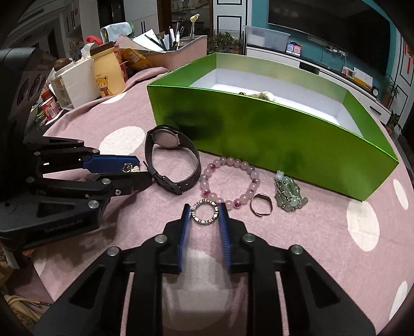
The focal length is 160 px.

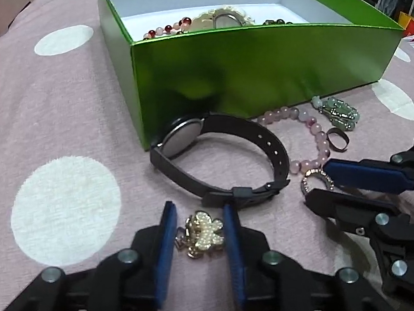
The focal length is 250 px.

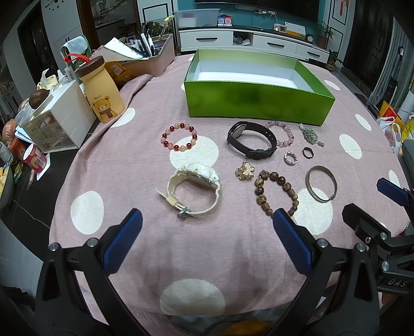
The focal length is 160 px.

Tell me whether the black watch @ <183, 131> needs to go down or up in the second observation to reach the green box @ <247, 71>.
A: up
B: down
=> A
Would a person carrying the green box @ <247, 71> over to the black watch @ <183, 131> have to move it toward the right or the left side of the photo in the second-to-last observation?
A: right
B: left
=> B
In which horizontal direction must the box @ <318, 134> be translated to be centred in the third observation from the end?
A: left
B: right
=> A
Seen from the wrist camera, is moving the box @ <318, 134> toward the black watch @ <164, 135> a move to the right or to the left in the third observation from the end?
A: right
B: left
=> B
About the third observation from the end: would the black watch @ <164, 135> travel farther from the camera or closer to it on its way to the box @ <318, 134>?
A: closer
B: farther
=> A
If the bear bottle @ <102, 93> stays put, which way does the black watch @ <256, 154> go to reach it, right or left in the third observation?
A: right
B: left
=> B
